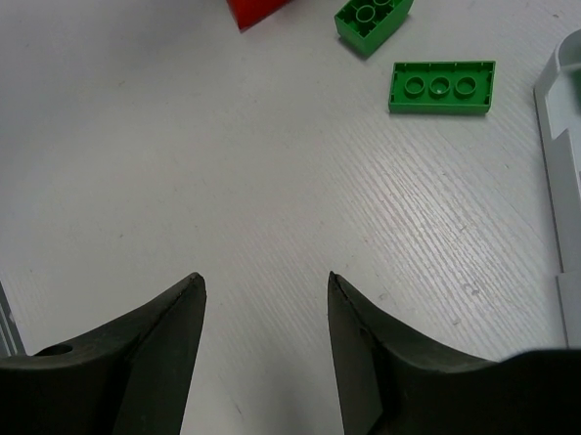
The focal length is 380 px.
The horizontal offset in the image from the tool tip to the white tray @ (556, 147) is 16.5 cm to the right.
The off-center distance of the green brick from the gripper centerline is 6.8 cm to the right.
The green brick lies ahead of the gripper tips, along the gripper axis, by 20.6 cm.
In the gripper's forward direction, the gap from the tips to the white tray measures 10.0 cm.
